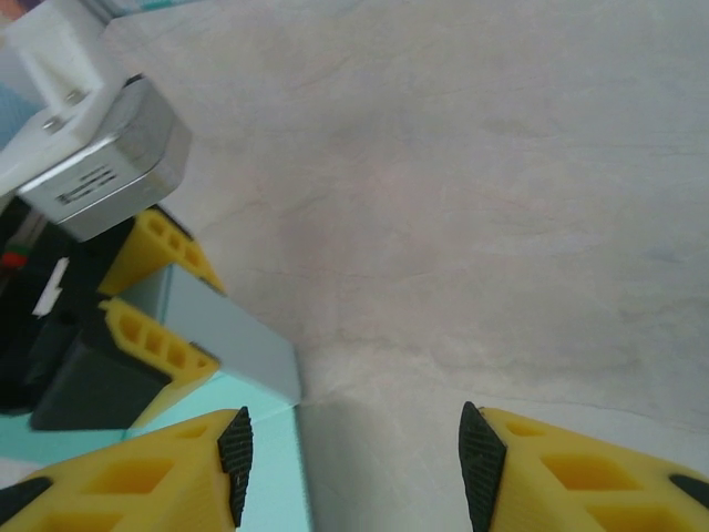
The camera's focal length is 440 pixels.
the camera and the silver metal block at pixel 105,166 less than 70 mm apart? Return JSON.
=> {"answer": false}
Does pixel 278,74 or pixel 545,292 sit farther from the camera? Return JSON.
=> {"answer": "pixel 278,74"}
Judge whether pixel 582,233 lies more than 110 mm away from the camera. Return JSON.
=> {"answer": true}
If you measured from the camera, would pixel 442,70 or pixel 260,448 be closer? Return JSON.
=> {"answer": "pixel 260,448"}
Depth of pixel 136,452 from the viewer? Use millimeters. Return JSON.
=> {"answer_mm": 71}
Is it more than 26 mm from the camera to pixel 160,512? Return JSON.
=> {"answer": true}
